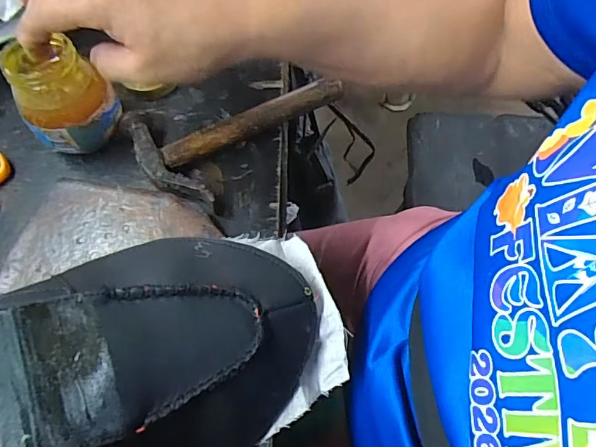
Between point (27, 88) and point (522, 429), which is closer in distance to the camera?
point (522, 429)

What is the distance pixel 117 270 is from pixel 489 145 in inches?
21.01

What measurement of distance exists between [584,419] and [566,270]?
0.057m

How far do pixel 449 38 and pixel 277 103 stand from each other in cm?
15.1

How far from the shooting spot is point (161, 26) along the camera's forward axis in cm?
26.1

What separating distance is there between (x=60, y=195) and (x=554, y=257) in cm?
34.6

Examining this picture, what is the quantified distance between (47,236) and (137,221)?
6.7cm

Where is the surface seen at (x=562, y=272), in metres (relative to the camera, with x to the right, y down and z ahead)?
(0.110, 0.020, 0.187)

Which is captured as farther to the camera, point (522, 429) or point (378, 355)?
point (378, 355)

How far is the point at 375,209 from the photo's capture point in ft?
3.917

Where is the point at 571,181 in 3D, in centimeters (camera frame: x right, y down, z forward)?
(11.8, -1.8, 19.4)

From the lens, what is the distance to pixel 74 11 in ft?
0.870

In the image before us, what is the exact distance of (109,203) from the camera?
364mm

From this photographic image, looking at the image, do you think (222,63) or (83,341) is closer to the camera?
(83,341)

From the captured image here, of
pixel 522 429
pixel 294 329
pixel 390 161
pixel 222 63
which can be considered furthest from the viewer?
pixel 390 161

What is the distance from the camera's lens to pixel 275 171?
0.391 meters

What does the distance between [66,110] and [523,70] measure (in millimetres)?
334

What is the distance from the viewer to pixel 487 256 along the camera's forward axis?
9.02 inches

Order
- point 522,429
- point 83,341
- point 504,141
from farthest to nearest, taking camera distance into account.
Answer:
point 504,141 → point 83,341 → point 522,429

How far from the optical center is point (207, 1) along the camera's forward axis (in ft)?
0.878

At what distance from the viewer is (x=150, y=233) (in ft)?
1.138

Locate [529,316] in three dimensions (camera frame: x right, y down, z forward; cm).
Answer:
(10.1, 4.1, 19.7)

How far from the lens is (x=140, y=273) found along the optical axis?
309mm
